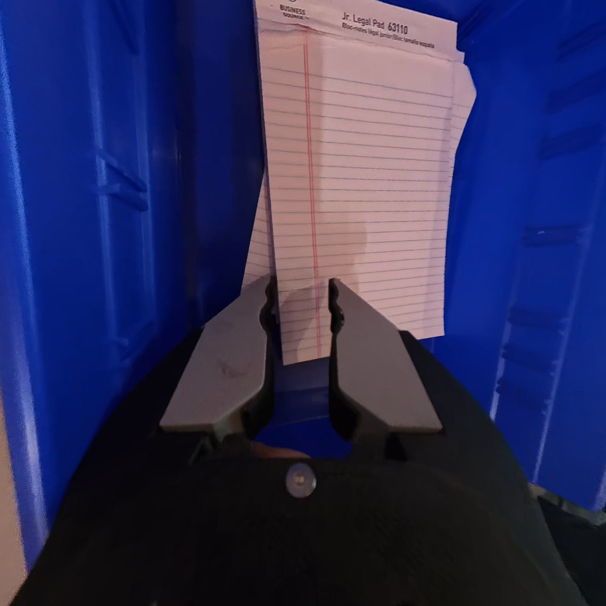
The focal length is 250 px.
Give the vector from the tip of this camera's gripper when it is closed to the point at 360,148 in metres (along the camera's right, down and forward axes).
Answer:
(0.036, -0.081, 0.004)

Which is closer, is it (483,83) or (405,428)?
(405,428)

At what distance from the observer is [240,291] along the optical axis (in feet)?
0.50

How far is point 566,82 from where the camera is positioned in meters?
0.13

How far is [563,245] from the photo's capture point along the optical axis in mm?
137

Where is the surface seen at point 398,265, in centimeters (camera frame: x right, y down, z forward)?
(6.7, -2.6, 17.8)

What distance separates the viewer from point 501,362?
167 mm

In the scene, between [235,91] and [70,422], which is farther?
[235,91]

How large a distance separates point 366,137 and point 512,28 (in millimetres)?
102

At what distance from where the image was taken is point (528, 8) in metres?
0.14

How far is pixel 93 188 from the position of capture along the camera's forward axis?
0.06 metres

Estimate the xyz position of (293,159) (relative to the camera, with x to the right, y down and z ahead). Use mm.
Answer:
(-6, -82, 147)

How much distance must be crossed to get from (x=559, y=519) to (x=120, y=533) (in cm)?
69.2

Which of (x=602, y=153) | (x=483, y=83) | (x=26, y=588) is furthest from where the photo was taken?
(x=483, y=83)

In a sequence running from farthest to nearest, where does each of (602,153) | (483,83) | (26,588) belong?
(483,83)
(602,153)
(26,588)

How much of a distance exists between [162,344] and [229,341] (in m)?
0.04

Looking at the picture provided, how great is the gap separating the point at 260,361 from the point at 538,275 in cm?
16.7

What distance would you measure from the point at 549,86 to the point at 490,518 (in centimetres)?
20.5

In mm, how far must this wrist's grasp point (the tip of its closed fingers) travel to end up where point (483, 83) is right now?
174

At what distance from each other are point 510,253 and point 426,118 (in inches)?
4.03

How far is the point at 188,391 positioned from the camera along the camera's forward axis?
7.2 centimetres

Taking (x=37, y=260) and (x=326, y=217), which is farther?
(x=326, y=217)

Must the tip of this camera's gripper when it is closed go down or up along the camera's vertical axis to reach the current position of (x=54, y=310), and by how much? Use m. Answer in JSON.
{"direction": "down", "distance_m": 0.016}

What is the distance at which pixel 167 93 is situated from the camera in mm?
112

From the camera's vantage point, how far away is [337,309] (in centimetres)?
10.5

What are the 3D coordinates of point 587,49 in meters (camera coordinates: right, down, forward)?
(0.138, -0.123, 0.123)

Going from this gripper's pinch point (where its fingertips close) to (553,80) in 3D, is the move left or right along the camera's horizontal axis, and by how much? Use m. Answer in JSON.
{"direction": "right", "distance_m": 0.133}
